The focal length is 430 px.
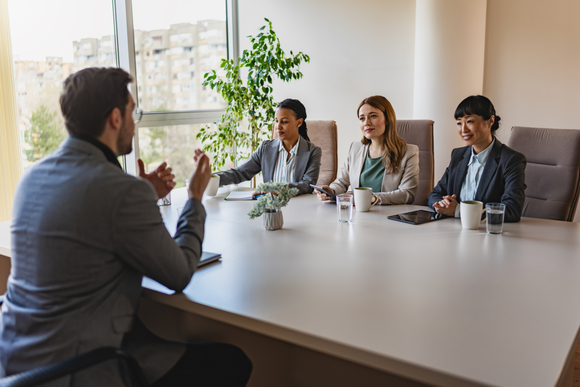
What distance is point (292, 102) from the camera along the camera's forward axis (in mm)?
2844

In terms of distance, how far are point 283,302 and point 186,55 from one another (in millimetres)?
3767

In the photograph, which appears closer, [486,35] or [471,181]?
[471,181]

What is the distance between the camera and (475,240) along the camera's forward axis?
5.07ft

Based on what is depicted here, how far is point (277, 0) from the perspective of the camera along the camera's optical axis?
4.52 meters

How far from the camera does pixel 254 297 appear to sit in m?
1.09

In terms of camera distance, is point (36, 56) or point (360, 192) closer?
point (360, 192)

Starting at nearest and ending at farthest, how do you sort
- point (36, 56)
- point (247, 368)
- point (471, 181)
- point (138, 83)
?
point (247, 368) → point (471, 181) → point (36, 56) → point (138, 83)

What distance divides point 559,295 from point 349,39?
11.6ft

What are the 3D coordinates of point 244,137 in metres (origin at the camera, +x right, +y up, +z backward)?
(-0.46, 0.57, -4.38)

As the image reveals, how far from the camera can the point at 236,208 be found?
7.04 ft

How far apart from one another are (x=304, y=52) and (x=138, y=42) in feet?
5.31

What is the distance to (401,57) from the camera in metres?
3.91

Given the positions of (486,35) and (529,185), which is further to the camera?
(486,35)

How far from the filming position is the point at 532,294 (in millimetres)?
1090

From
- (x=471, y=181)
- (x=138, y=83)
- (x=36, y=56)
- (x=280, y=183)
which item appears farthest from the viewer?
(x=138, y=83)

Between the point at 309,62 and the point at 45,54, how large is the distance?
7.41ft

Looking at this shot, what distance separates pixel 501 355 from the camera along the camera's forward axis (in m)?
0.82

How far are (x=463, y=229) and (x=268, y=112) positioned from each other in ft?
9.44

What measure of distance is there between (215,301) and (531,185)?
6.61 ft

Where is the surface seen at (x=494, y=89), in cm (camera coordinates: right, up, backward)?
(169, 86, -357)

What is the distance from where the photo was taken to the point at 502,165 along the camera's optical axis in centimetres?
193

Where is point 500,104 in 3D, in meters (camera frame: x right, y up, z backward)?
(1.74, 0.73, -3.56)
